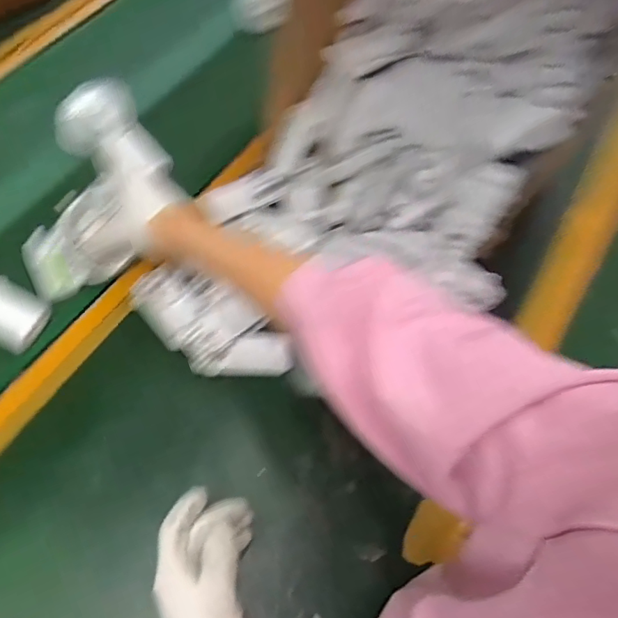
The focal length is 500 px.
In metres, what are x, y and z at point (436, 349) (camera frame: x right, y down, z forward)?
(0.076, 0.029, 0.341)

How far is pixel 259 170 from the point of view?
649 millimetres

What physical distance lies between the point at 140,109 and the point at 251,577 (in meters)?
0.78

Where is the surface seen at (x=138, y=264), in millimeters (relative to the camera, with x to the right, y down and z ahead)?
(-183, -46, 519)

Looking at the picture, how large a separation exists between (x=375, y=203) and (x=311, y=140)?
11.3 centimetres

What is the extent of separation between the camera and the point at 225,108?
0.86 meters

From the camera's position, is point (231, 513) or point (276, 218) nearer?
point (231, 513)

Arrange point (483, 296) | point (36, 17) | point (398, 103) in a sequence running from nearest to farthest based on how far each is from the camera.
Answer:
point (483, 296)
point (398, 103)
point (36, 17)

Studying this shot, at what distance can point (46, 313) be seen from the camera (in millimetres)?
497

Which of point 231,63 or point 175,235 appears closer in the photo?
point 175,235

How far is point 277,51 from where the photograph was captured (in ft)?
2.07

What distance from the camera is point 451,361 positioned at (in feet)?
1.09

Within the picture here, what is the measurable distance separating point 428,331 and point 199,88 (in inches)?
27.56

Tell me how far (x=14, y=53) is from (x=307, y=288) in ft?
2.39

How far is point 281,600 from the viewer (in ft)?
1.28

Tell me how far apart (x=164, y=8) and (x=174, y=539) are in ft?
2.77

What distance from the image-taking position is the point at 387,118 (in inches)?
26.20

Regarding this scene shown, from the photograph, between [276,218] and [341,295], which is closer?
[341,295]

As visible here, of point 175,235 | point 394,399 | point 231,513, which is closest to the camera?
point 394,399

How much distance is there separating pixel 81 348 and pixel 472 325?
364mm

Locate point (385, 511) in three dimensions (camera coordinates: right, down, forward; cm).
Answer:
(6.6, 18.6, 45.5)

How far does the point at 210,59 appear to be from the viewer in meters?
0.88

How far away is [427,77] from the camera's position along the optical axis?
65.5 centimetres
